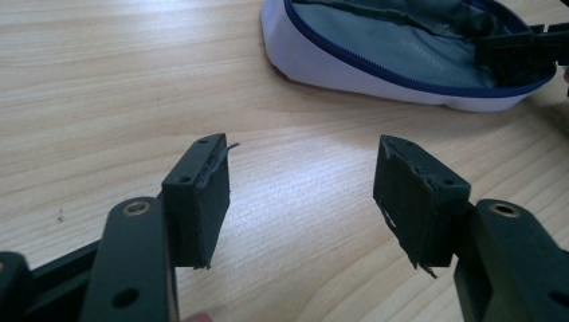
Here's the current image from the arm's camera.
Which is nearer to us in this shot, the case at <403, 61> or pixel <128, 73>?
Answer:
Pixel <128, 73>
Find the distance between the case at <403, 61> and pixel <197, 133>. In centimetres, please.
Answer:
Approximately 17.3 cm
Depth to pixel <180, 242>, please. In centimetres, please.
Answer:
Approximately 7.9 cm
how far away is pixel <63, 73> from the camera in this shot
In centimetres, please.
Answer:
Approximately 16.4 cm
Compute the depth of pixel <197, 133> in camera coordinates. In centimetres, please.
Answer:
Approximately 16.6 cm
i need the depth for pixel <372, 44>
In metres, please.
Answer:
Approximately 0.235 m
